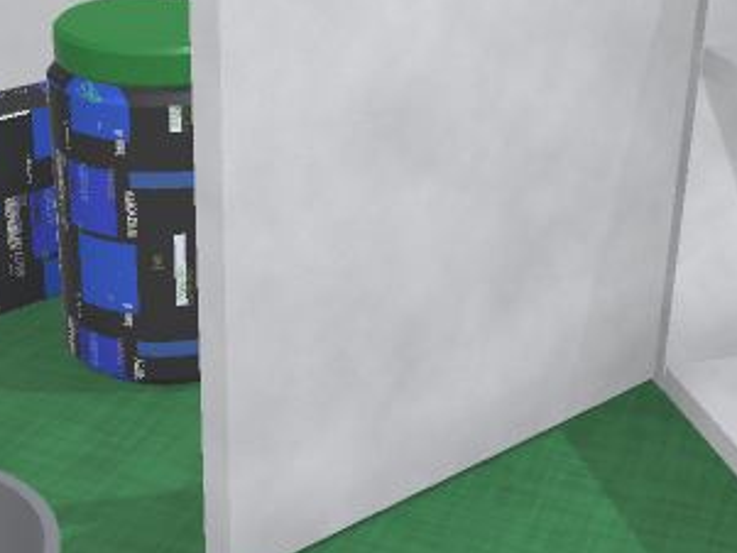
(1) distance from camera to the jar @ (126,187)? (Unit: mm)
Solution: Around 527 mm.
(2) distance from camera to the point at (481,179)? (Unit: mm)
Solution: Around 465 mm.
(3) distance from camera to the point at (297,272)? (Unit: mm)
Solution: Around 427 mm.
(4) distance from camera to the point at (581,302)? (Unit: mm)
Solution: Around 525 mm.
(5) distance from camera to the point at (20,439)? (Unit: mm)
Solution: Around 534 mm.
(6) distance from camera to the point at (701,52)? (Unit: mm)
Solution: Around 511 mm.
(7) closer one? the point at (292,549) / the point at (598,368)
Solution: The point at (292,549), I think.
